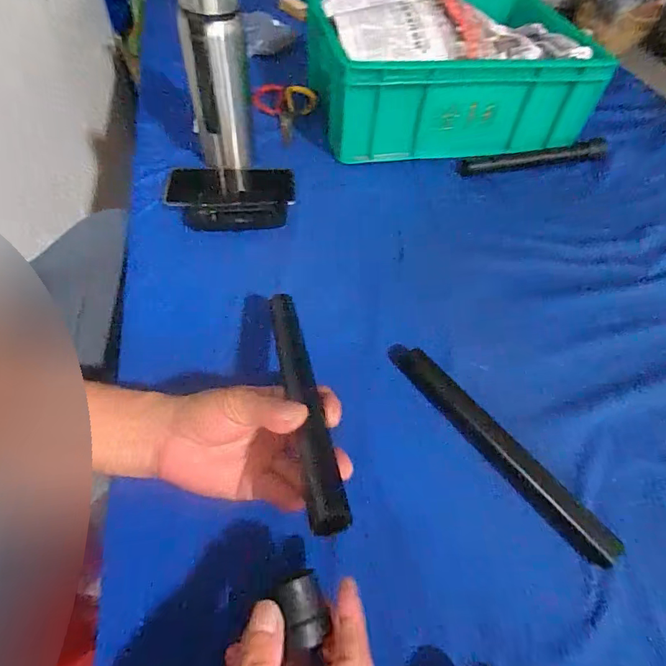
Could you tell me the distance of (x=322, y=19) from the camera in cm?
56.4

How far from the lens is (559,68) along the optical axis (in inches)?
21.45

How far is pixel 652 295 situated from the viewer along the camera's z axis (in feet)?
1.650

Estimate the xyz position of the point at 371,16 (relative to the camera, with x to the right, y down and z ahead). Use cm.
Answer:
(5.4, -43.8, 56.2)

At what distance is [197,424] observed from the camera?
325 millimetres

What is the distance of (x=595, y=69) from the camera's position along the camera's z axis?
1.818 ft

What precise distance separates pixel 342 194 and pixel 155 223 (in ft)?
0.801

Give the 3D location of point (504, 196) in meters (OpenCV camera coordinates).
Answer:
(0.242, -0.195, 0.588)

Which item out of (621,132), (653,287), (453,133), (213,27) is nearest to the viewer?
(213,27)

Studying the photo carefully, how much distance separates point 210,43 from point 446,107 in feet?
1.018

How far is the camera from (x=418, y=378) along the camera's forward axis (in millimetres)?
420

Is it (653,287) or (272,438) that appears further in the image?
(653,287)

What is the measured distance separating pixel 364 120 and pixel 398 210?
5.13 inches

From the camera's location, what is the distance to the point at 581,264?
21.01 inches

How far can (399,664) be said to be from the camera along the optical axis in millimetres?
313

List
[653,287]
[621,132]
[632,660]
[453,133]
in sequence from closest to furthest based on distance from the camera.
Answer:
[632,660]
[653,287]
[453,133]
[621,132]

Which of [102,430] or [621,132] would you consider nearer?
[102,430]

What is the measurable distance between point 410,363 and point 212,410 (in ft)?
0.629

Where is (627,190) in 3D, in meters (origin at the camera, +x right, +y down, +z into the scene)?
(0.442, -0.217, 0.619)

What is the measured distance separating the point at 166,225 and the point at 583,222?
541 mm

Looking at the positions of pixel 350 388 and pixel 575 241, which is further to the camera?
pixel 575 241

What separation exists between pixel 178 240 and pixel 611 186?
0.617m

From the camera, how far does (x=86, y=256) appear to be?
1.690 ft
